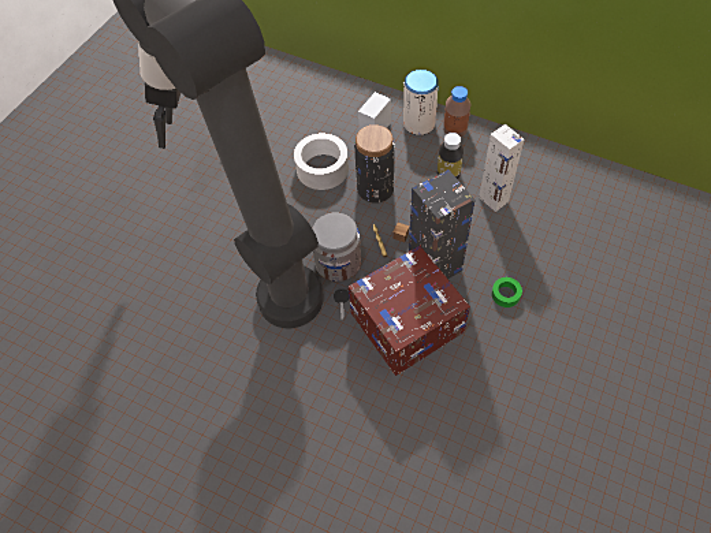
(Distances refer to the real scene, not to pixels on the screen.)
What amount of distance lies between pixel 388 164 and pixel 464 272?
0.236 meters

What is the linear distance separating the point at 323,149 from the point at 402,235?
0.262 m

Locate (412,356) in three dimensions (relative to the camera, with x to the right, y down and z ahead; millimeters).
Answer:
(92, 143, 1072)

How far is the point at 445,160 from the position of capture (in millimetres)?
1251

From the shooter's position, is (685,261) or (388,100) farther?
(388,100)

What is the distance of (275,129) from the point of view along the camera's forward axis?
139.0cm

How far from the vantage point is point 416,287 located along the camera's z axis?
1.074m

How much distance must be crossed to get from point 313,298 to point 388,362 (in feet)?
0.552

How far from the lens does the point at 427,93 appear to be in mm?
1265

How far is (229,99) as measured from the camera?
0.762 m

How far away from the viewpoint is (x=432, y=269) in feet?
3.574

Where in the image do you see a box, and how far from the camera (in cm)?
(501, 167), 115.7 cm

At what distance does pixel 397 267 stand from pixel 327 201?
26.1 cm

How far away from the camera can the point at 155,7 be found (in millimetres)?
797

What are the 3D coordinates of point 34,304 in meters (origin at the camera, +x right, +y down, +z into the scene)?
(-0.553, 0.064, 1.200)

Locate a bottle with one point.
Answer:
[450, 155]

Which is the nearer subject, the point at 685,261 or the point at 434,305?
the point at 434,305

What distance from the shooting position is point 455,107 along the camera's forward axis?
129.3cm
